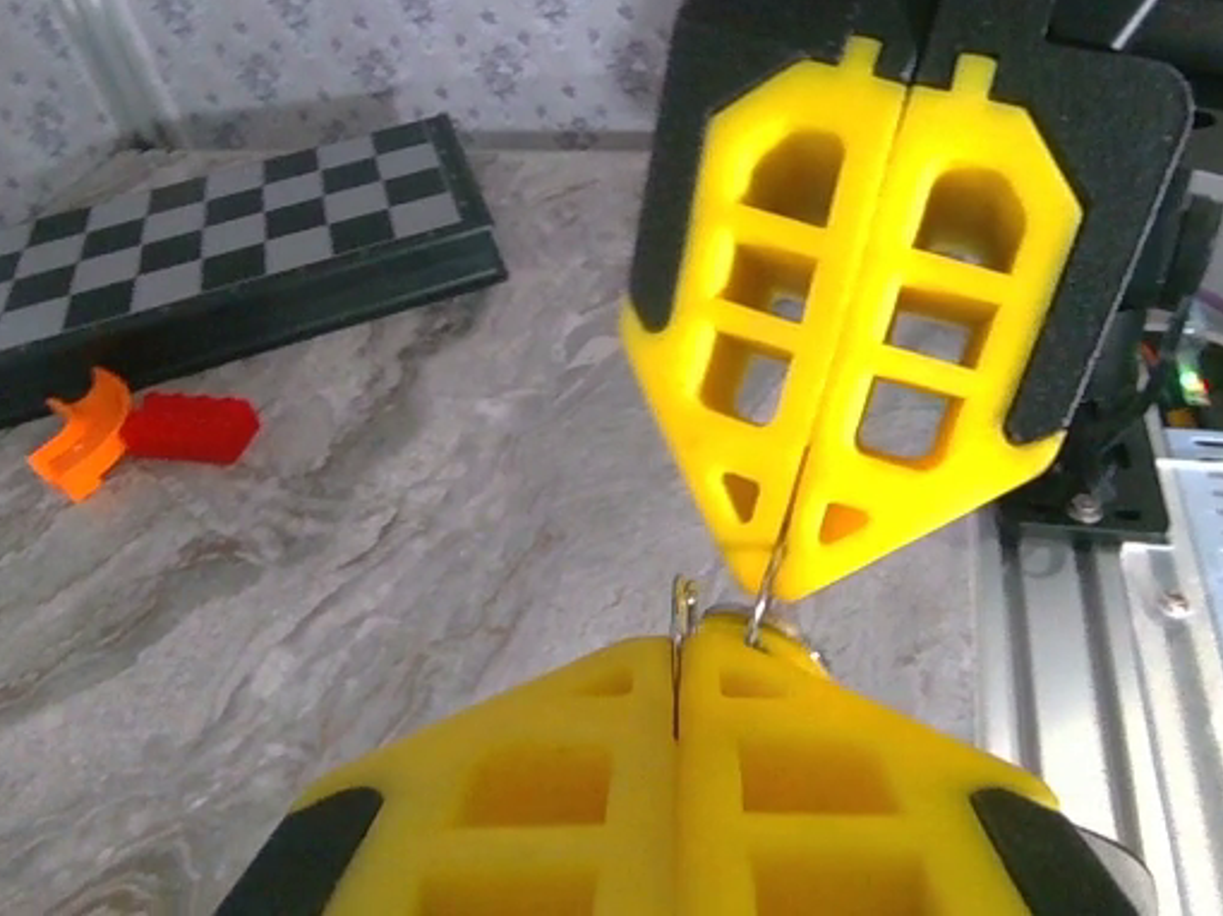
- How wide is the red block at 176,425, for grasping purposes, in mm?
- 34 mm
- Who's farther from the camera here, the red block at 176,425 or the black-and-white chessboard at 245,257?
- The black-and-white chessboard
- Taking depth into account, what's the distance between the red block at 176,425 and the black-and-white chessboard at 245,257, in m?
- 0.126 m
